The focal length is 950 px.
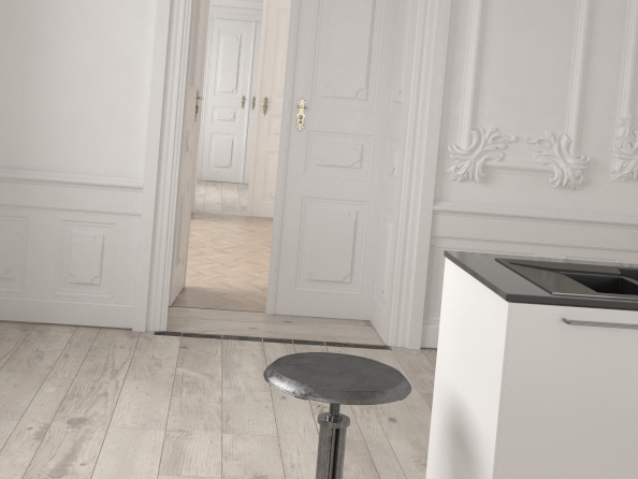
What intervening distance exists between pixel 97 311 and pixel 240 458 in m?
1.87

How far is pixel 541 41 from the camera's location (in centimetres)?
515

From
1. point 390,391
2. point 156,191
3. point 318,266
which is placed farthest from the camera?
point 318,266

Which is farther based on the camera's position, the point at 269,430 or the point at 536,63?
the point at 536,63

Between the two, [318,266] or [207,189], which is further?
[207,189]

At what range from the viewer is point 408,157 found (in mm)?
5169

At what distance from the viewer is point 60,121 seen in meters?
4.96

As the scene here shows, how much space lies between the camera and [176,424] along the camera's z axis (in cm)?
379

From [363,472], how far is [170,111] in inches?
91.4

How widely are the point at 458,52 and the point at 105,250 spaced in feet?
7.16

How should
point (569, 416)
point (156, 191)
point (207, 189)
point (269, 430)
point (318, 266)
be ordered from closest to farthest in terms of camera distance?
1. point (569, 416)
2. point (269, 430)
3. point (156, 191)
4. point (318, 266)
5. point (207, 189)

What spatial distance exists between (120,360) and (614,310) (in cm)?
283

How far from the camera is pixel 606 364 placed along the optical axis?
7.62ft

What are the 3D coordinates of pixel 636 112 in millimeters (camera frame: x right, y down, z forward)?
(1753, -705, 5265)

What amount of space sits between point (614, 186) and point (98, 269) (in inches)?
113

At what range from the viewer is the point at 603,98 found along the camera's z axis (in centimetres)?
524

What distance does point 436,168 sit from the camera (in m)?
5.20

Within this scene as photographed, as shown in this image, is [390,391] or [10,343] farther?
[10,343]

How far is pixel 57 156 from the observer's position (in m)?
4.98

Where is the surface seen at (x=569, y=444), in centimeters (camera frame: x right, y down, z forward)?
(59, 48, 235)

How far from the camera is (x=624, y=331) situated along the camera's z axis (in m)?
2.32

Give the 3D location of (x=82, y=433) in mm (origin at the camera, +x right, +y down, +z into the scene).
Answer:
(-882, 717, 3598)

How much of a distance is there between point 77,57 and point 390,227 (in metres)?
1.95
